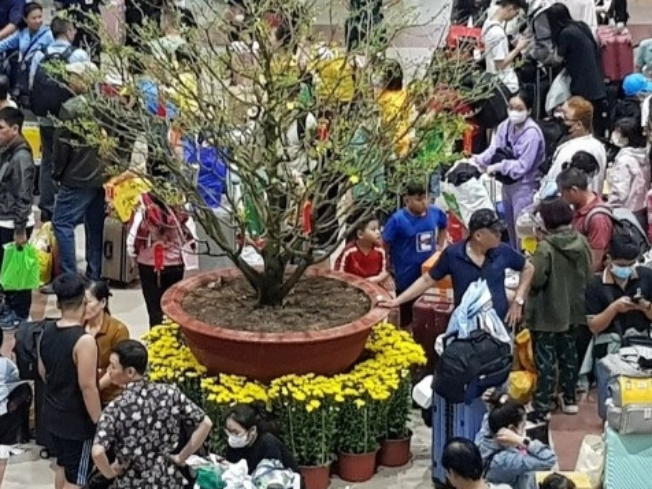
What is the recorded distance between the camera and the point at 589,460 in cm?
1216

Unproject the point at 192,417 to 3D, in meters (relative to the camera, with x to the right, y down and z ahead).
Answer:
(-0.64, 0.83, 10.33)

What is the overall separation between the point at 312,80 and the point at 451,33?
668cm

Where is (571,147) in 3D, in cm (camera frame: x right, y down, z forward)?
(166, -66, 1459)

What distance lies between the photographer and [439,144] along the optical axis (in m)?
13.4

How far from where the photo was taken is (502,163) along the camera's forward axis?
1494cm

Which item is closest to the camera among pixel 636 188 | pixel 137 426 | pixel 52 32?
pixel 137 426

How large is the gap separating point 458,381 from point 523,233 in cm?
271

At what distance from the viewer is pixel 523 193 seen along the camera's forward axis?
15021 millimetres

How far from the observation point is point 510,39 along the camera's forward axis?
18152mm

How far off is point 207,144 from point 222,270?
104 centimetres

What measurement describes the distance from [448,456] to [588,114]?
5.98 meters

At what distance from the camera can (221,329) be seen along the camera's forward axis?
40.3 feet

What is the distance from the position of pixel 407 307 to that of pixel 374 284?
770mm

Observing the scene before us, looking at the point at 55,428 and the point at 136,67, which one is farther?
the point at 136,67

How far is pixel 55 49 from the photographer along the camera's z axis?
17.3 metres

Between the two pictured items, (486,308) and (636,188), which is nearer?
(486,308)

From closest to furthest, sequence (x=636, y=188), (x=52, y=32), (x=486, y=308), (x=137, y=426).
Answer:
(x=137, y=426) < (x=486, y=308) < (x=636, y=188) < (x=52, y=32)

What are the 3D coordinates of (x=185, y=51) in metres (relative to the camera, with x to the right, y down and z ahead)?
(-0.84, -1.16, 12.94)

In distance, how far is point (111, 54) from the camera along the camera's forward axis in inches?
530

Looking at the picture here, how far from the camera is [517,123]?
14.9 m

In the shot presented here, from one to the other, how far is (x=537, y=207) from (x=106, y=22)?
368 inches

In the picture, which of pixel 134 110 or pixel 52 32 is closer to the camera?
pixel 134 110
